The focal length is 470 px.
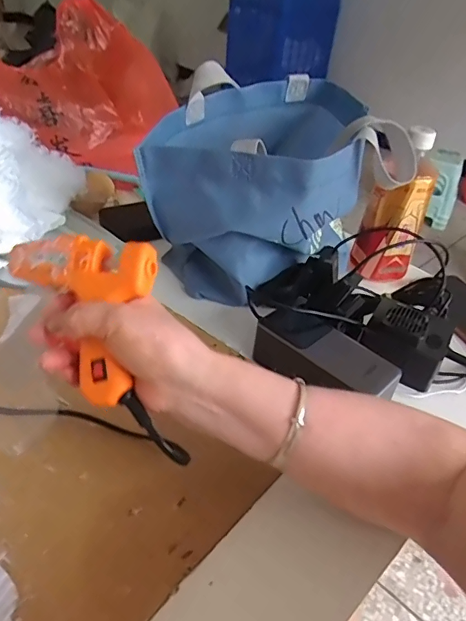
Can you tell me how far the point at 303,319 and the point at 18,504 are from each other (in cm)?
28.3

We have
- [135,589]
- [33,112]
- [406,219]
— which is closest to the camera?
[135,589]

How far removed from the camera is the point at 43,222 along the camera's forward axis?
581 millimetres

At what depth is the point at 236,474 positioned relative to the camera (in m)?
0.35

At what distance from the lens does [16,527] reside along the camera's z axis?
1.031ft

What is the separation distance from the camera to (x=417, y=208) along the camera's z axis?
21.81 inches

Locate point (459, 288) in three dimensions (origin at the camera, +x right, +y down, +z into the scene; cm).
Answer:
(29.0, -2.8, 60.3)

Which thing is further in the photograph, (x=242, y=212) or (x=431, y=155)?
(x=431, y=155)

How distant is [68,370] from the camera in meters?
0.33

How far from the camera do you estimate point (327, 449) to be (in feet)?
1.00

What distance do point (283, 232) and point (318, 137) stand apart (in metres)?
0.17

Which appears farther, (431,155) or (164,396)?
(431,155)

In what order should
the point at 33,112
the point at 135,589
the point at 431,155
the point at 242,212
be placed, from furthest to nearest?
1. the point at 431,155
2. the point at 33,112
3. the point at 242,212
4. the point at 135,589

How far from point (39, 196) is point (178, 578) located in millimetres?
469

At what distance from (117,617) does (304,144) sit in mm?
503

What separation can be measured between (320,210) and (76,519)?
330 millimetres

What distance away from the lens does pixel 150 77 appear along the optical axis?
0.91m

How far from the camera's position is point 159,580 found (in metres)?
0.30

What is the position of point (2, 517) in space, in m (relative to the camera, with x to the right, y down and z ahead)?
(-0.156, 0.140, 0.319)

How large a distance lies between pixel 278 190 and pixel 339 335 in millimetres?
146

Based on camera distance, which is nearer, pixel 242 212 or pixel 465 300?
pixel 242 212

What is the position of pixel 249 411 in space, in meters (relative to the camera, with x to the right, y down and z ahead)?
(0.011, 0.066, 0.307)

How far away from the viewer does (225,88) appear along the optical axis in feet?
1.63
